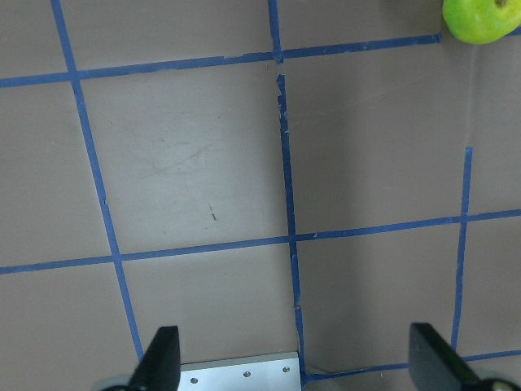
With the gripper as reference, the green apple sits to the right.
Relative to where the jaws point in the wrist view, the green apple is 21.0 cm up.
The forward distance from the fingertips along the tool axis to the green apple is 25.3 cm.
